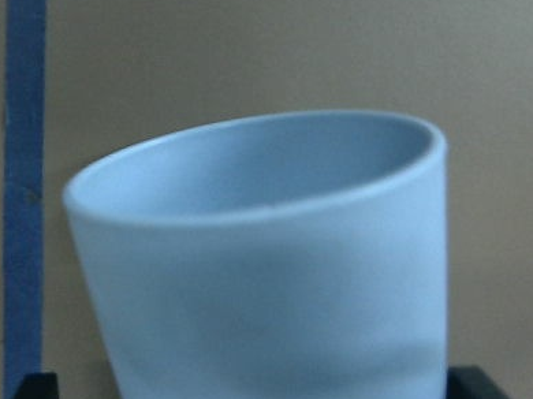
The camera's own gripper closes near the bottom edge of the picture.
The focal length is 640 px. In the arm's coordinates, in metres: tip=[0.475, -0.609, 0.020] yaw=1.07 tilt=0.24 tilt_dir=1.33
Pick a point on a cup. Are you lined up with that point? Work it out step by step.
Cup: at (263, 253)
Where the gripper would land: (248, 385)
Gap right in the picture ≈ -0.002 m
Gap up in the picture ≈ 0.038 m
Picture right, in the arm's axes = (cos(yaw), sin(yaw)) = (cos(1.07), sin(1.07)) = (0.480, 0.877)
Picture up, in the arm's axes = (-sin(yaw), cos(yaw)) = (-0.877, 0.480)
Move = gap right × picture right + gap up × picture up = -0.002 × (0.480, 0.877) + 0.038 × (-0.877, 0.480) = (-0.034, 0.016) m
Goal = tip + move = (0.475, -0.609) + (-0.034, 0.016) = (0.441, -0.593) m
Length of the move = √((-0.034)² + 0.016²) = 0.038 m
Lined up (within 0.02 m)? 0.038 ≥ 0.02, so no
